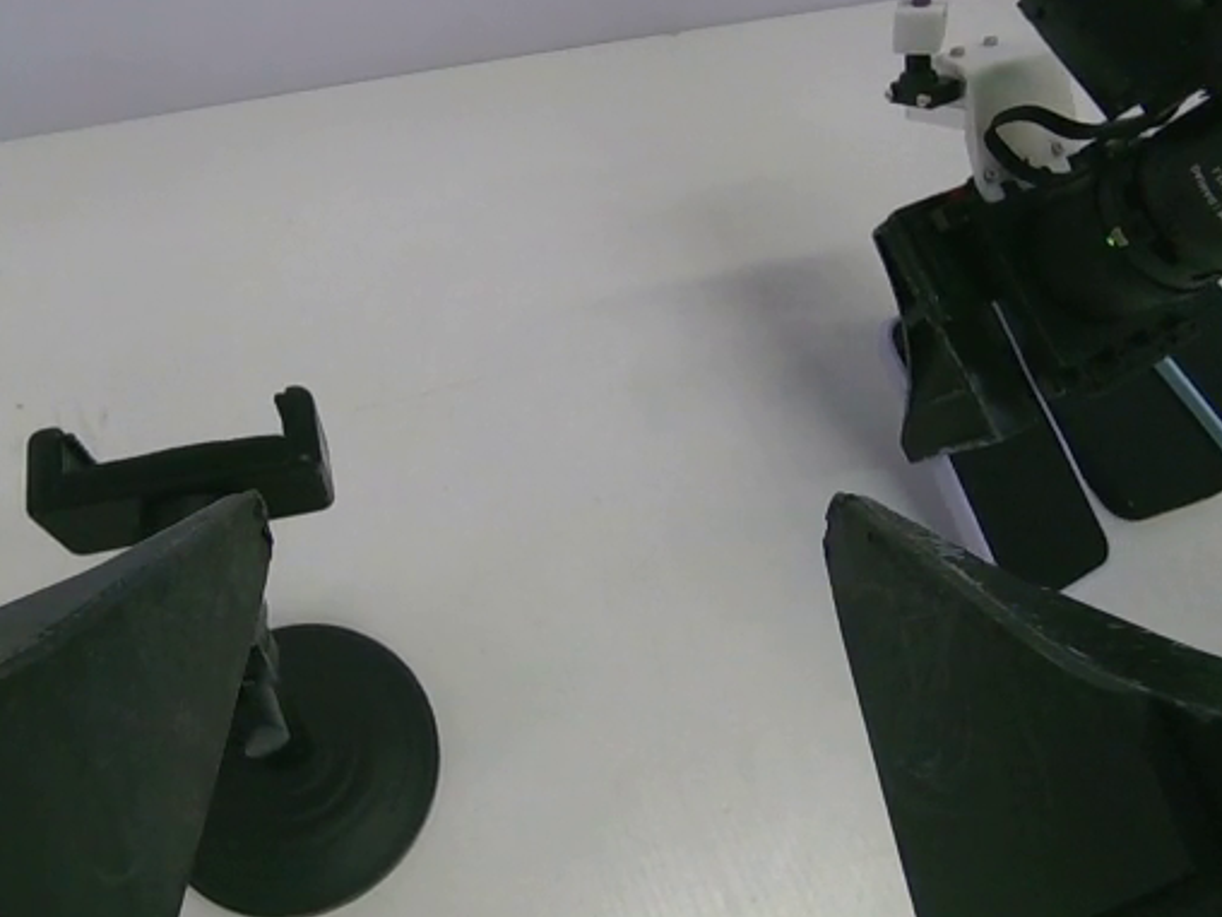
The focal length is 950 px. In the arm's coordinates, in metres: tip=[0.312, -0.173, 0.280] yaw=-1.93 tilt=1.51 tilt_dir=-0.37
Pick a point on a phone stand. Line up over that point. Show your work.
Phone stand: at (179, 492)
Where the gripper would land: (506, 856)
Offset right in the image ≈ -0.088 m
Offset up in the image ≈ 0.047 m
Image right, in the arm's axes = (cos(yaw), sin(yaw)) = (cos(-1.93), sin(-1.93)) = (-0.352, -0.936)
Image up, in the arm's axes = (-sin(yaw), cos(yaw)) = (0.936, -0.352)
Move = offset right × image right + offset up × image up = -0.088 × (-0.352, -0.936) + 0.047 × (0.936, -0.352) = (0.075, 0.066) m
Target = tip + move = (0.312, -0.173) + (0.075, 0.066) = (0.387, -0.107) m
Distance to move = √(0.075² + 0.066²) = 0.100 m
Lined up already (within 0.02 m)? 0.100 ≥ 0.02, so no
